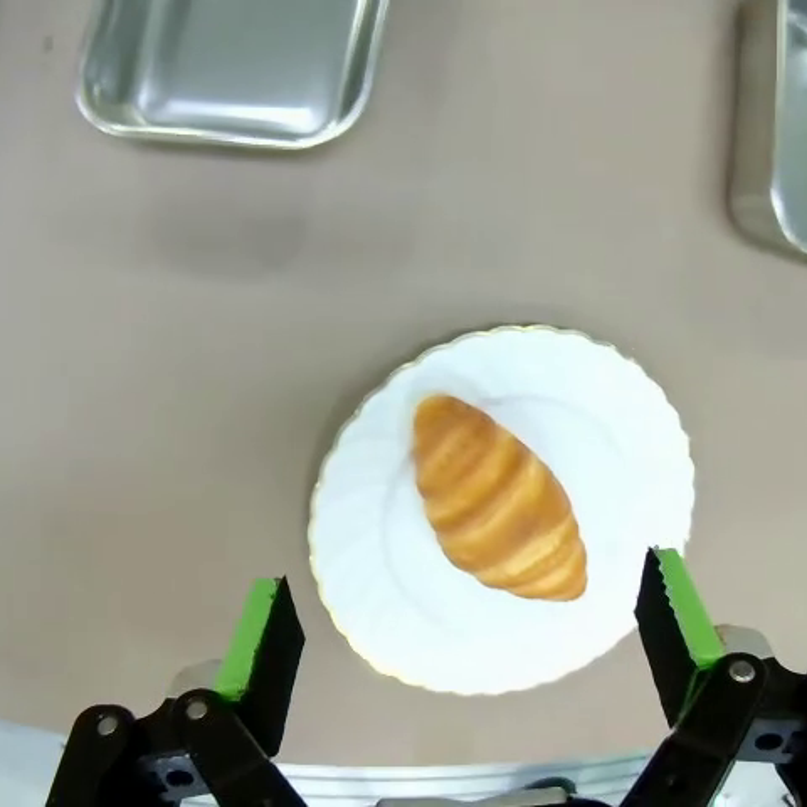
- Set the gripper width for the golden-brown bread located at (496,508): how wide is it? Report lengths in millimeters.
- Around 66mm.
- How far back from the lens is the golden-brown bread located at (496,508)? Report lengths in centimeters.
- Around 29.0cm.
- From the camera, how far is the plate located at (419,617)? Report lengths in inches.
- Around 13.3in.
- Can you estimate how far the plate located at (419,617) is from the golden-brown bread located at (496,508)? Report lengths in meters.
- Around 0.094m.
